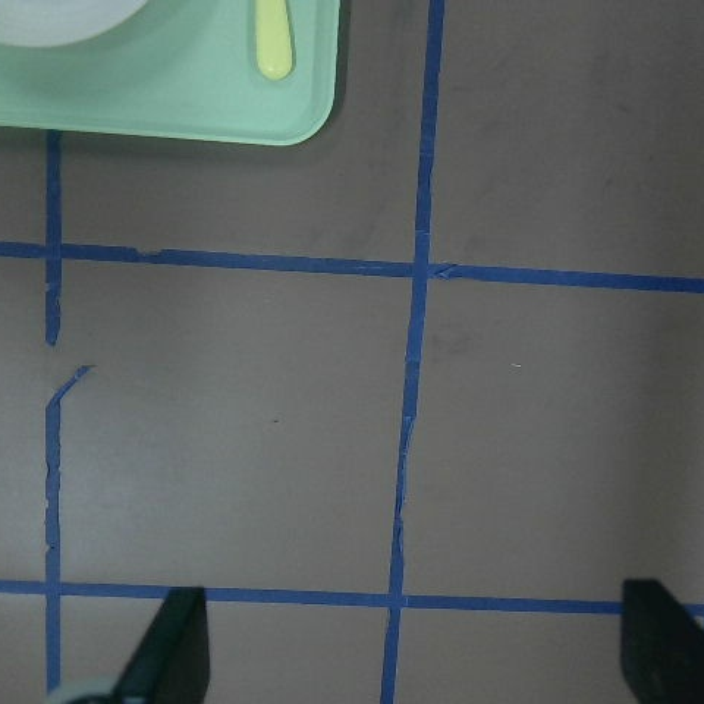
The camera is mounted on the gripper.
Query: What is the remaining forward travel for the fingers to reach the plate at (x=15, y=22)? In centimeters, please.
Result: 28.9
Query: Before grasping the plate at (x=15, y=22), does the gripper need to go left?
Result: yep
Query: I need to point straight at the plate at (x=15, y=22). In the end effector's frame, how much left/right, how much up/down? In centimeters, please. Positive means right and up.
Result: -23.1, 23.8
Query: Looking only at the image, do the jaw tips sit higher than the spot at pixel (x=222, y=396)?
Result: nope
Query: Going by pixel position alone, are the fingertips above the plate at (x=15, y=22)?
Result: nope
